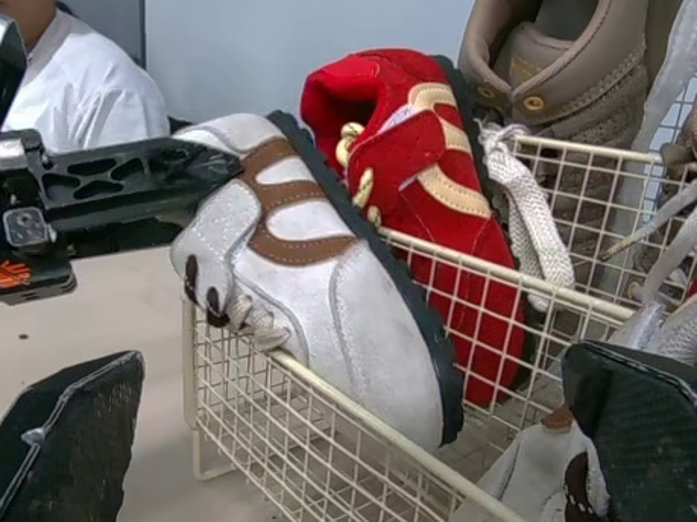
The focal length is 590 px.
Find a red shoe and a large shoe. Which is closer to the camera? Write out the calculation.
Red shoe: pixel (386, 119), depth ~ 23.9 cm
Large shoe: pixel (278, 255), depth ~ 21.5 cm
Comparison: 21.5 < 23.9
Answer: large shoe
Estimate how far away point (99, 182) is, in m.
0.204
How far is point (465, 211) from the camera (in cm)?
24.2
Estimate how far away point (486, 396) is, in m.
0.243
